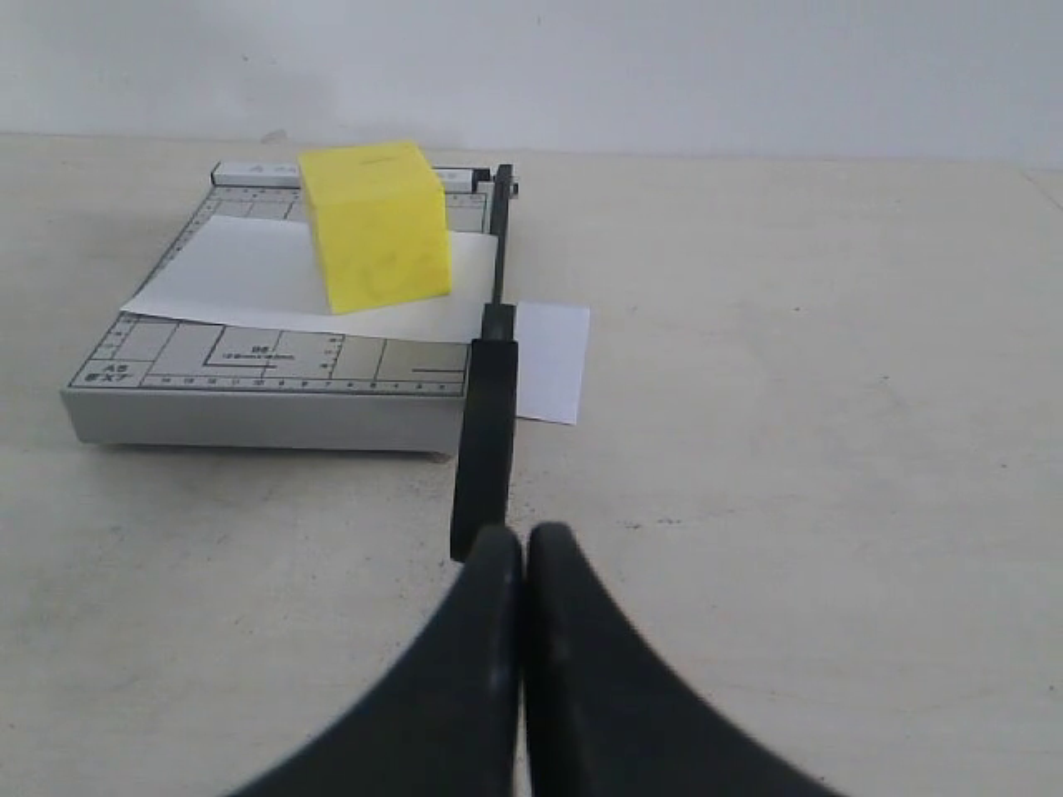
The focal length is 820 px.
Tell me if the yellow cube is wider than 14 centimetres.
no
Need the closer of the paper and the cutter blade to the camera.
the cutter blade
